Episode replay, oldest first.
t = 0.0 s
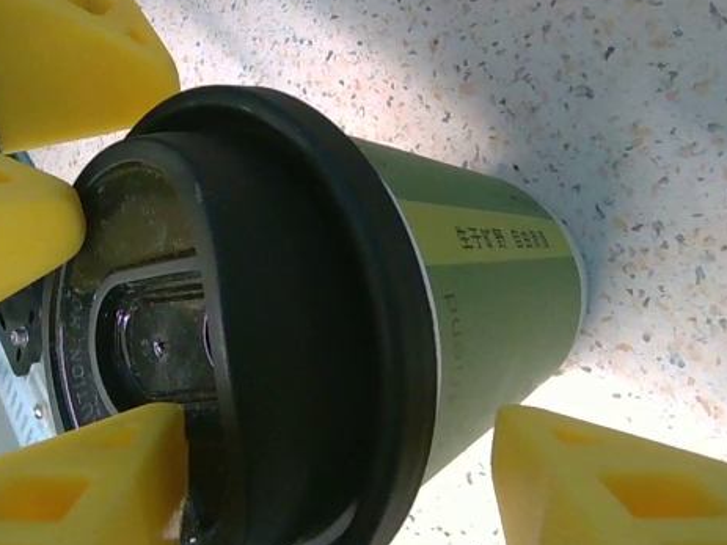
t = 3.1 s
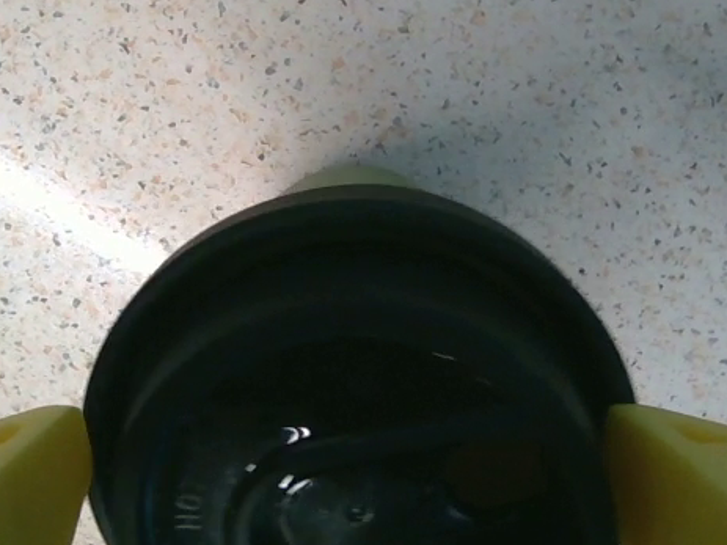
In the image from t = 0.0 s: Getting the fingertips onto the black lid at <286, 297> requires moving 0in left, 1in up and 0in back.
